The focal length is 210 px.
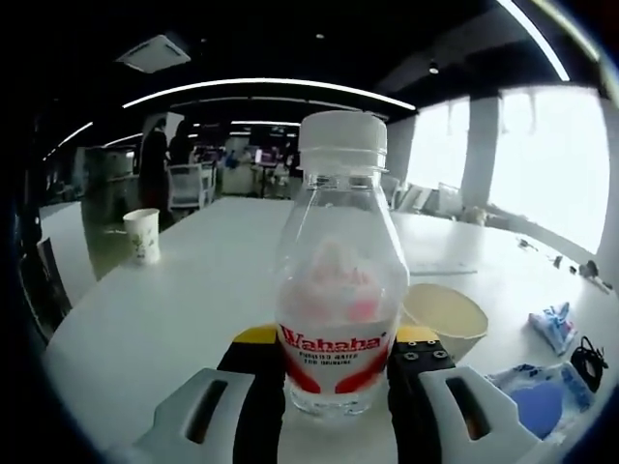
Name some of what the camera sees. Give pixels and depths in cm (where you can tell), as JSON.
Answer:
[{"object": "clear Wahaha water bottle", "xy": [338, 281]}, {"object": "white table", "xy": [193, 290], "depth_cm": 22.0}, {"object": "beige bowl", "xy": [445, 317], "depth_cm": 13.6}, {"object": "paper cup", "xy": [142, 234]}]

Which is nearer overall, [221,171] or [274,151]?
[274,151]

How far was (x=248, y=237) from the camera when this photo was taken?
41.9cm

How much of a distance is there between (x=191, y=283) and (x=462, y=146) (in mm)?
3618

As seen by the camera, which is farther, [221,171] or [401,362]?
[221,171]

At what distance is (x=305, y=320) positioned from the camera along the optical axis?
0.066 meters

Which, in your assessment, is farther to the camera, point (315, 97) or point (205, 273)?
point (315, 97)

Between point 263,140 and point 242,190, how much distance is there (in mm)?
1900

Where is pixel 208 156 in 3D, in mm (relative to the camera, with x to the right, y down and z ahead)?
(-1919, -1311, 2660)

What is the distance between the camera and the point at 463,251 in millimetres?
517

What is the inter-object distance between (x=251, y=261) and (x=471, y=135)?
11.281 ft

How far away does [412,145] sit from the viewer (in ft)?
12.881

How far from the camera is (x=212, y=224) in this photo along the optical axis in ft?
1.516

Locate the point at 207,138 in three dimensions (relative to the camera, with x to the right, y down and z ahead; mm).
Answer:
(-1928, -1581, 2548)

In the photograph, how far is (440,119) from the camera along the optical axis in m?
2.984

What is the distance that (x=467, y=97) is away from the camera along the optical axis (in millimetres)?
2176

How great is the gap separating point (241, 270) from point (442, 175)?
3695mm

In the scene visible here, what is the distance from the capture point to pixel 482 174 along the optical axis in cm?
219.5
